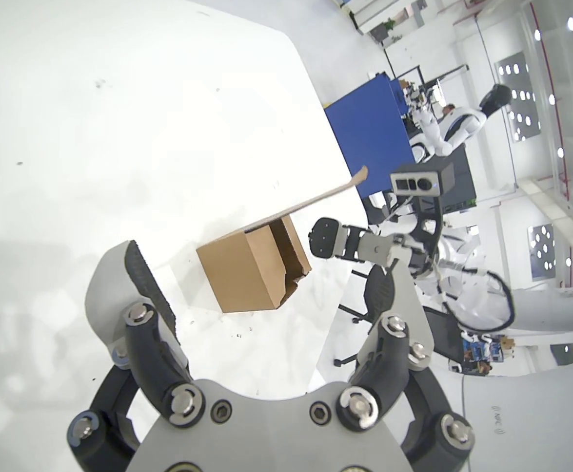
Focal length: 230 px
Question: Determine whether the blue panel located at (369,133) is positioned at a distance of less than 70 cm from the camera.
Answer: No.

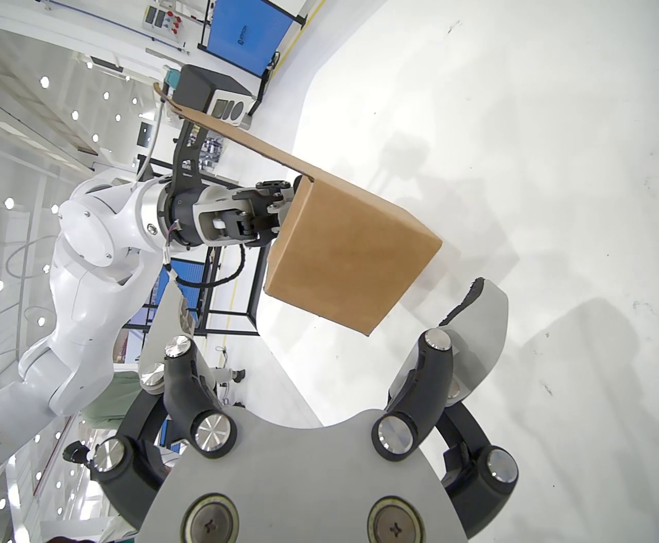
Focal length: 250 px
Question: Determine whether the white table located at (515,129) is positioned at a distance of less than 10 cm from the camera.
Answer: No.

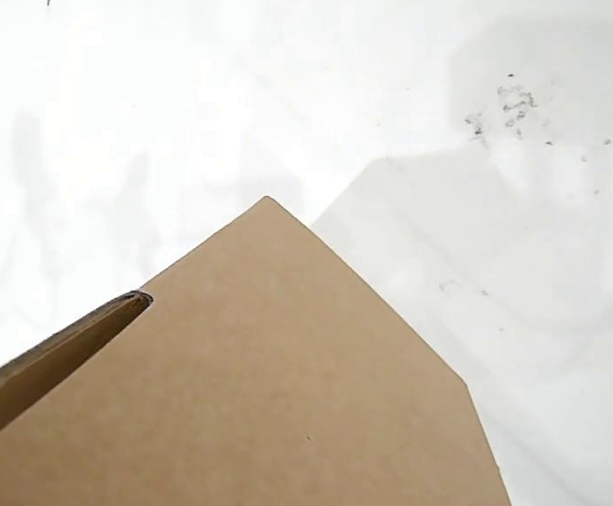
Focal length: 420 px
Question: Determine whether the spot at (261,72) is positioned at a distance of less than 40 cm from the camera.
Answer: Yes.

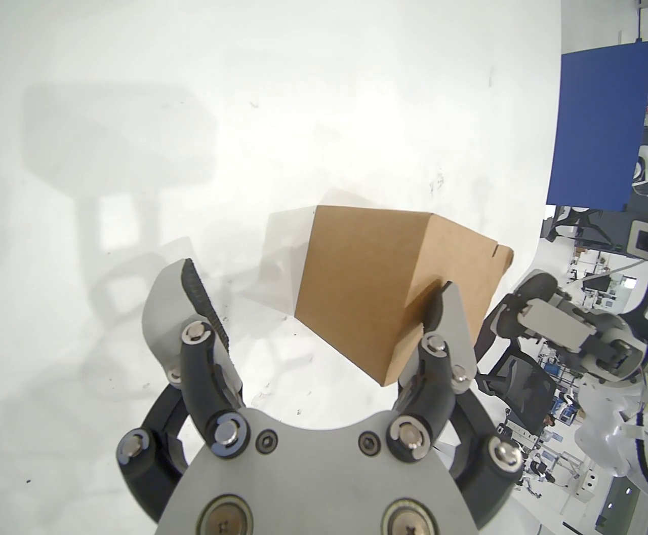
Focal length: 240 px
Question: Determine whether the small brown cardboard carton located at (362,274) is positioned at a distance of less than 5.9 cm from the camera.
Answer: No.

